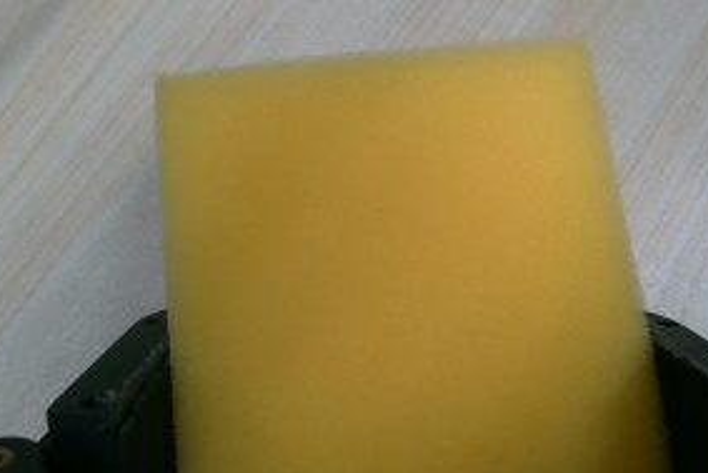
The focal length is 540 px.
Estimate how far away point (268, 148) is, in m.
0.080
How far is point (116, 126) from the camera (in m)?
0.114
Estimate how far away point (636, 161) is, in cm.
11.6
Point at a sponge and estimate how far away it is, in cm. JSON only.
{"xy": [421, 451], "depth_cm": 7.3}
